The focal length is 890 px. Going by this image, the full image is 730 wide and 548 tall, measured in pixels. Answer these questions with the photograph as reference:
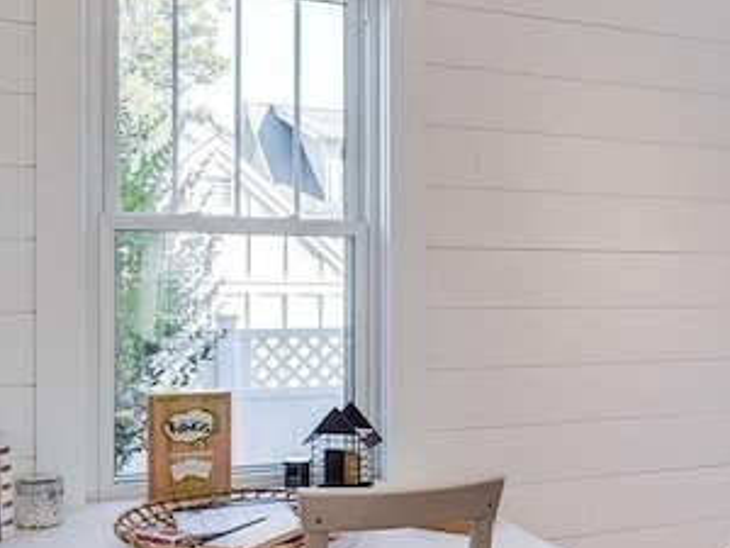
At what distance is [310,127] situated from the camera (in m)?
2.54

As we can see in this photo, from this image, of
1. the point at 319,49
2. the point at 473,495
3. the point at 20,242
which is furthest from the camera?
the point at 319,49

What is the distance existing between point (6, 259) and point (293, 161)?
785 millimetres

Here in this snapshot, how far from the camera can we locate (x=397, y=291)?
2.45m

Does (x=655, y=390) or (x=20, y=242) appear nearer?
(x=20, y=242)

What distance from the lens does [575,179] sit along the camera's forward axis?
2.66 meters

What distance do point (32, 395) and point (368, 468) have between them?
84 cm

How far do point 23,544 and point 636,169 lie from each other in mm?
1984

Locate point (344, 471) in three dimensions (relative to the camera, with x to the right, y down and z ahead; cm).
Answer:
(-5, 50, 224)

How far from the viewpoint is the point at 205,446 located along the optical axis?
2.21 meters

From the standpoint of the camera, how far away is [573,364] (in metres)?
2.64

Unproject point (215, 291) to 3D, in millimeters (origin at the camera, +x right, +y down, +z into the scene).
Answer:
(-399, 47, 2436)

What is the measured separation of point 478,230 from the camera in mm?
2548

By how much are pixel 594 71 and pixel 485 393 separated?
3.39ft

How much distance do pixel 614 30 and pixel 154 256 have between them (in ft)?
5.03

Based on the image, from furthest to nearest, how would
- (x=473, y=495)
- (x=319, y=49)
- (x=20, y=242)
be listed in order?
(x=319, y=49)
(x=20, y=242)
(x=473, y=495)

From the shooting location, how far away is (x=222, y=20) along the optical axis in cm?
247

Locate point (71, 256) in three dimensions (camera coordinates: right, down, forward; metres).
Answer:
(-0.70, -0.04, 2.20)

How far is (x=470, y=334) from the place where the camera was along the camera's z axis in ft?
8.30

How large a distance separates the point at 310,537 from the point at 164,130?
1.25 m

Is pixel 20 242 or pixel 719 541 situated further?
pixel 719 541

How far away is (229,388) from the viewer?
244 cm

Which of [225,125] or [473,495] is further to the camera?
[225,125]
